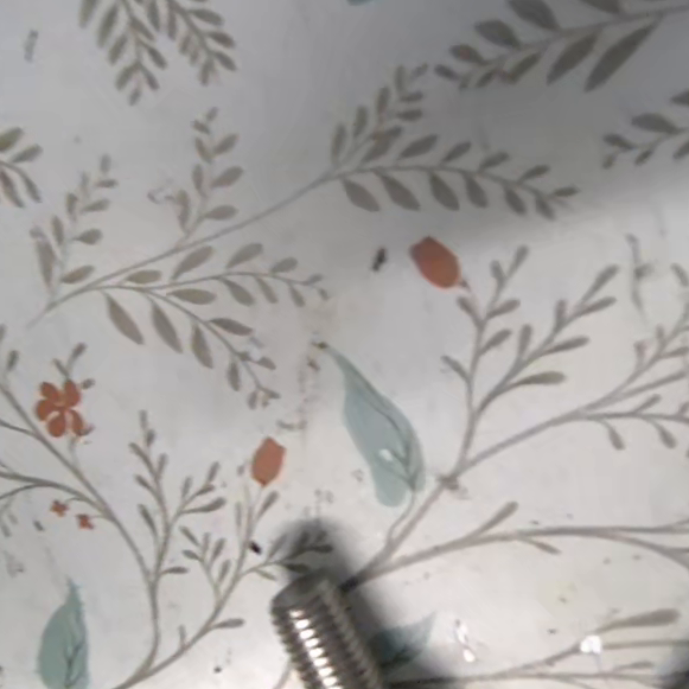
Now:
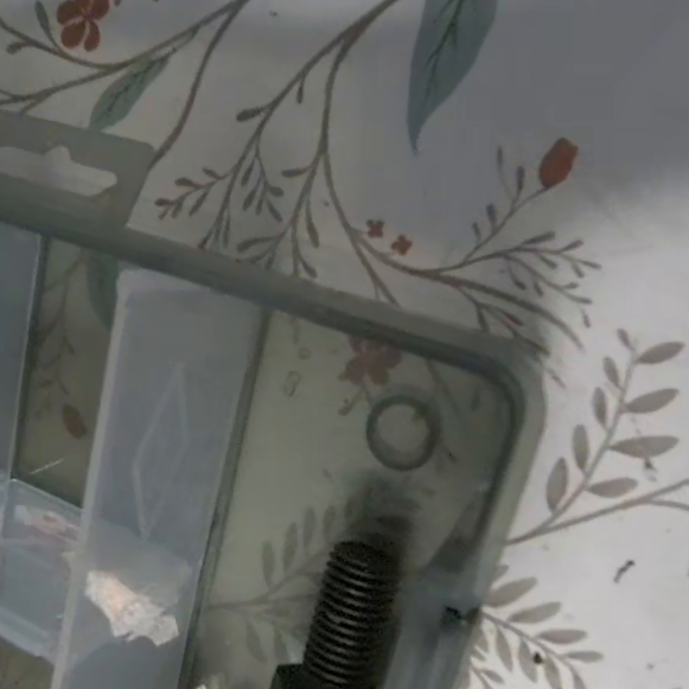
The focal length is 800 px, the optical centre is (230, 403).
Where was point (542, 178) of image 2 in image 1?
out of view
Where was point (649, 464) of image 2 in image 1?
out of view
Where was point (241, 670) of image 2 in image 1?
out of view
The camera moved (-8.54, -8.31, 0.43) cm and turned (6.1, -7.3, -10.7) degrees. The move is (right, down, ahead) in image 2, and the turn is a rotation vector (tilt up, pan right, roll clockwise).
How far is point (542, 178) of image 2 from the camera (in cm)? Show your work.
Same point in image 1: out of view, so can't triangulate
Depth by eye: about 15.5 cm
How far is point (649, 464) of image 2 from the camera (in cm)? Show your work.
Same point in image 1: out of view, so can't triangulate
Depth by eye: about 15.3 cm
